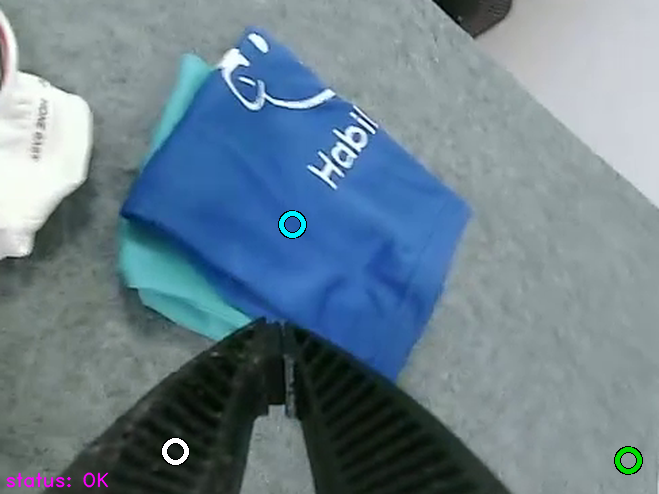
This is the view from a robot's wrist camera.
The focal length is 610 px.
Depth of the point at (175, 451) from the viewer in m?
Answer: 0.094
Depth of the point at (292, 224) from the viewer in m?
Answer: 0.327
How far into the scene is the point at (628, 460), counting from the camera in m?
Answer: 0.479
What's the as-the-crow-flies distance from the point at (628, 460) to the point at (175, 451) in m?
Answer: 0.482
